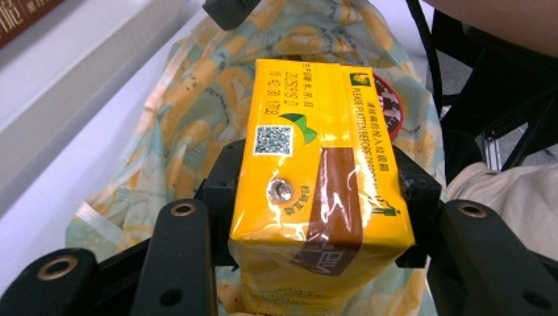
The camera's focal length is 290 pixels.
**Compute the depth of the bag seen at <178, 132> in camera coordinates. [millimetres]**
That's 154 mm.

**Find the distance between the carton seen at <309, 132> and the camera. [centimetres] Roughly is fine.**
About 8 cm from the camera.

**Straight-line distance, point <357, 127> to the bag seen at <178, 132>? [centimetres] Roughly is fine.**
About 10 cm.

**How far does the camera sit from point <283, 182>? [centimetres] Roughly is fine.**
About 7 cm.

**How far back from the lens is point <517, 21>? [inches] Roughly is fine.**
Estimated at 11 in.

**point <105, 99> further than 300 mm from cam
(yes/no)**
No

